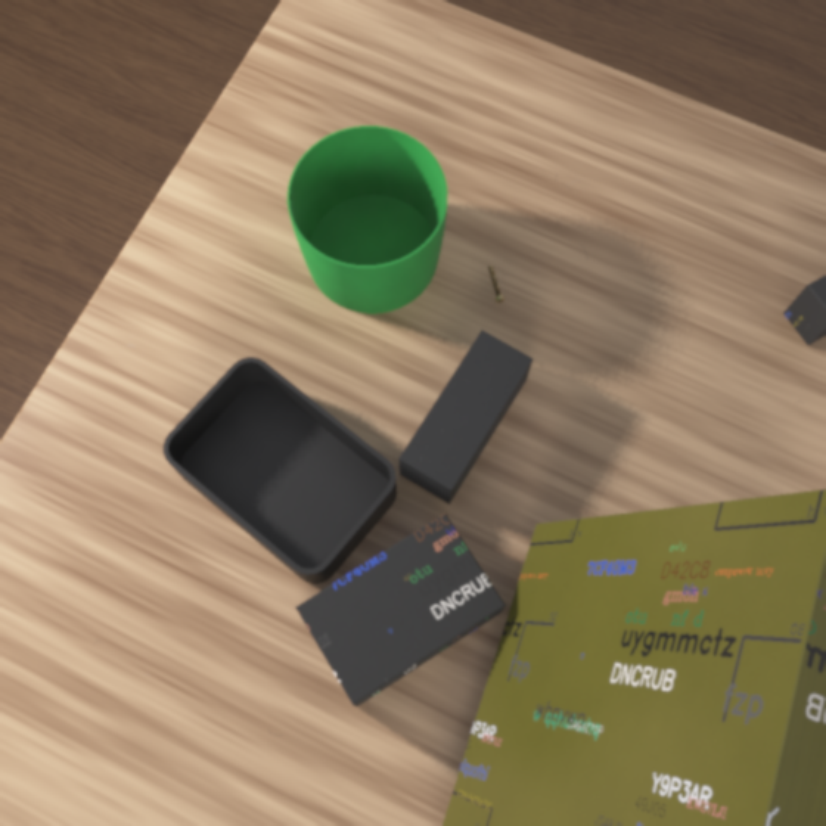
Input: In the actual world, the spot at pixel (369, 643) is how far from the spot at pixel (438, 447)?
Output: Around 97 mm.
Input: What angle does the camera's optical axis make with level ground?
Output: Around 72°.
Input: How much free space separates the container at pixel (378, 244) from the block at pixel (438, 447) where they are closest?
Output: Around 42 mm.
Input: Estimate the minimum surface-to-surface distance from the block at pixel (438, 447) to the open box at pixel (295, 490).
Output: Around 4 mm.
